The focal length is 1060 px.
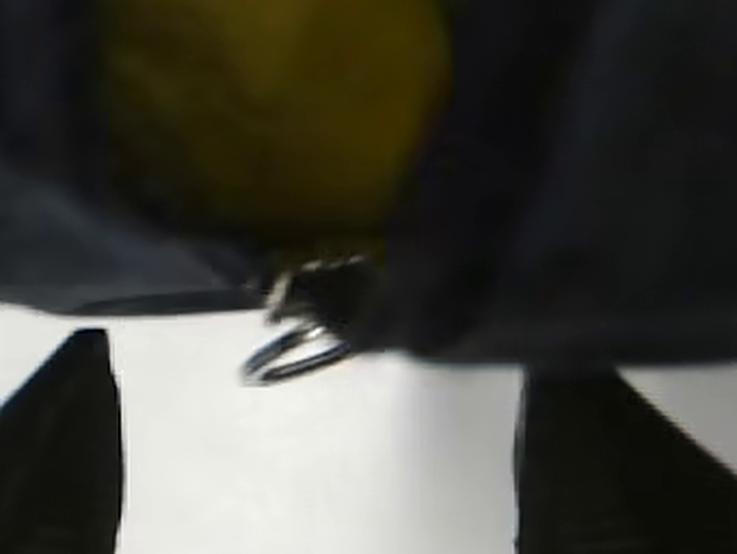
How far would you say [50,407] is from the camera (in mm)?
96

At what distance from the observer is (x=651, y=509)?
8.4 centimetres

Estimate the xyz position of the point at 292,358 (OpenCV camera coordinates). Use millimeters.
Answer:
(-16, 17, 226)

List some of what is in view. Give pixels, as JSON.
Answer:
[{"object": "lemon", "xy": [264, 55]}]

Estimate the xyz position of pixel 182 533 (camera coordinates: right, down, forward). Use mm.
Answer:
(-40, 54, 231)

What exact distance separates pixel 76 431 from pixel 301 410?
127mm

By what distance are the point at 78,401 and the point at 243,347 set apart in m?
0.128

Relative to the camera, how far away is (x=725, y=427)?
205 mm

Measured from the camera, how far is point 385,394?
0.722 ft

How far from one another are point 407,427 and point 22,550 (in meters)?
0.139

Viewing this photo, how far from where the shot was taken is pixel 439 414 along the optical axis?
8.56 inches

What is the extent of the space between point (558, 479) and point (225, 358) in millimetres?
135

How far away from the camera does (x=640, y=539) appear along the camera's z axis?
8.1 centimetres

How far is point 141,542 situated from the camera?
0.764ft

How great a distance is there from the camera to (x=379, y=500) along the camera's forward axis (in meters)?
0.221
